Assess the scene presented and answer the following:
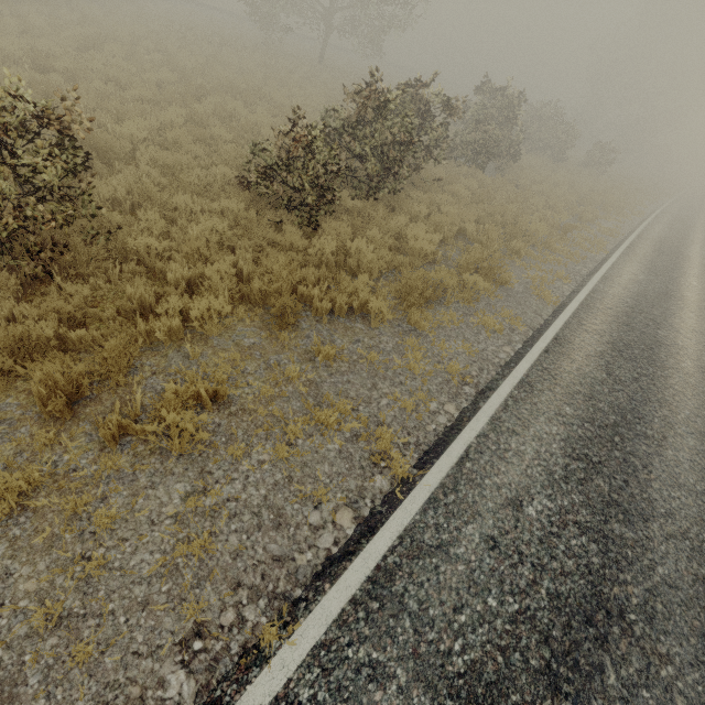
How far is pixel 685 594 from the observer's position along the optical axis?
3.81 meters

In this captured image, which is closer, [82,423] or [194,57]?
[82,423]

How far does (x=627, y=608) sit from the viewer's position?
352 cm

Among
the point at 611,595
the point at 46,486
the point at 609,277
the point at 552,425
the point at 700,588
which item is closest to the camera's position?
the point at 46,486

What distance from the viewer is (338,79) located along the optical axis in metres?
24.6

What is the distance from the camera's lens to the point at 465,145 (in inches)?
623

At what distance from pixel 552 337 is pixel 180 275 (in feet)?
23.2

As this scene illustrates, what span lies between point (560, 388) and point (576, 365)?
1057 mm

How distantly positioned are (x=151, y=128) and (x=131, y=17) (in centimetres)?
1747

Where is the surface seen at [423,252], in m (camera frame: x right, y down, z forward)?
(1.60, -2.24, 7.92)

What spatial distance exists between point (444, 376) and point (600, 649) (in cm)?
349

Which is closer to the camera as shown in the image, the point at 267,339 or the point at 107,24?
the point at 267,339

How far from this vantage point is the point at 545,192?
58.9 feet

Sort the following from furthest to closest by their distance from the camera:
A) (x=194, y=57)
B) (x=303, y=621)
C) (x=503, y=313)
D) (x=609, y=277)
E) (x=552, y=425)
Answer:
(x=194, y=57), (x=609, y=277), (x=503, y=313), (x=552, y=425), (x=303, y=621)

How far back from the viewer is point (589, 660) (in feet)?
10.2

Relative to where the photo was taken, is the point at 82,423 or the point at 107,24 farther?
the point at 107,24

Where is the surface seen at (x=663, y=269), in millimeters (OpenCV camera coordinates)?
(11759, -3143, 13320)

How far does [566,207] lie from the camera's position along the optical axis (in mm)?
16688

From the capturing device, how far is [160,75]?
12.5m

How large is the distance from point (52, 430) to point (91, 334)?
138cm

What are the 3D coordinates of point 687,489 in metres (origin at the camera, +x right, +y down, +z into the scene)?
(4.75, 1.94, 4.99)

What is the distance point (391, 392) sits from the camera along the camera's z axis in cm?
511
